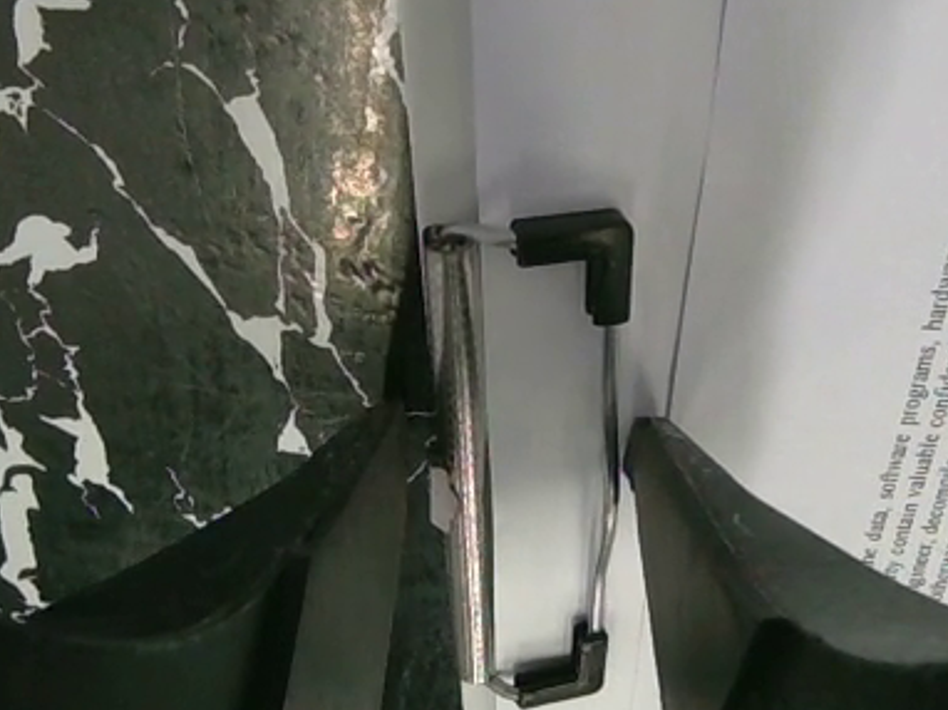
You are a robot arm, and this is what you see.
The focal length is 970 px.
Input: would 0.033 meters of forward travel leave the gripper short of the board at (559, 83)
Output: No.
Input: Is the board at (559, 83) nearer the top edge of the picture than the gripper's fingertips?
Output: Yes.
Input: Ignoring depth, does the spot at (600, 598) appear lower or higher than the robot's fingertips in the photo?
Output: Lower.
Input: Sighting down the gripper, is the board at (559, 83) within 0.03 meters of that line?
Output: No.
